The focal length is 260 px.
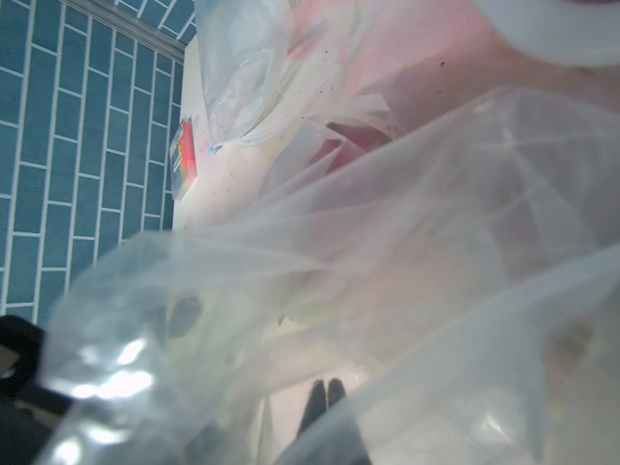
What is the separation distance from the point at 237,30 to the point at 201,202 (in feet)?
0.919

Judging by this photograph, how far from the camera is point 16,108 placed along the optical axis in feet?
1.696

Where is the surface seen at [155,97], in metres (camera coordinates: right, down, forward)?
(-0.384, -0.315, 0.681)

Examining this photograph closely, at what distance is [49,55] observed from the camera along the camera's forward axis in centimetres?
55.0

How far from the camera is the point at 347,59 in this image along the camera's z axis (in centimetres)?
27.3

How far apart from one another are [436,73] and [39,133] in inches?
27.93

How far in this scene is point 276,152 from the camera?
0.347 metres

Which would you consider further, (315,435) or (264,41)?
(264,41)

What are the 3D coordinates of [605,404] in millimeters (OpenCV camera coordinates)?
(149, 81, 123)

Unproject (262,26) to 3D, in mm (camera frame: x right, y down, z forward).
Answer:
(-68, -277, 390)

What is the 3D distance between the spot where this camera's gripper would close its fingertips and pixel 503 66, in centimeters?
20.9

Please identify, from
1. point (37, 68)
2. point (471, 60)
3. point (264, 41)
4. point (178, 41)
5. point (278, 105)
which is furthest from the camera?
point (178, 41)

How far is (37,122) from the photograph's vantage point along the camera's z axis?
53.4cm

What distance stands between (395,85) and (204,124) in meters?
0.427

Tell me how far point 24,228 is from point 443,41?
72.7 cm

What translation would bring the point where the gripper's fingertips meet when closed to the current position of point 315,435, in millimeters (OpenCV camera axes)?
(-3, -2, -24)

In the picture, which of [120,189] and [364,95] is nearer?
[364,95]

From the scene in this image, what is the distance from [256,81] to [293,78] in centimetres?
8.7

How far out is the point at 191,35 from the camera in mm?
668

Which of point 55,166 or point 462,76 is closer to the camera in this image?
point 462,76

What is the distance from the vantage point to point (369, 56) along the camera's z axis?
254 millimetres

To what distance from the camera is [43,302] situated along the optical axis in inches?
20.97

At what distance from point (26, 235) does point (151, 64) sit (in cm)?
44.5

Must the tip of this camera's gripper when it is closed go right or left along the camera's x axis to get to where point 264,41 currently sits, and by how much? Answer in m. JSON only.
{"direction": "left", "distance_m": 0.068}

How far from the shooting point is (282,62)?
35.3cm

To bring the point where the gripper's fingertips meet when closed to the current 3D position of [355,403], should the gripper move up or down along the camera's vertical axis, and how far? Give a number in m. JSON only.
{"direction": "down", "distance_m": 0.036}

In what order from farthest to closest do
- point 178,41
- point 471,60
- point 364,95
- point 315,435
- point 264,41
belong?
1. point 178,41
2. point 264,41
3. point 364,95
4. point 471,60
5. point 315,435
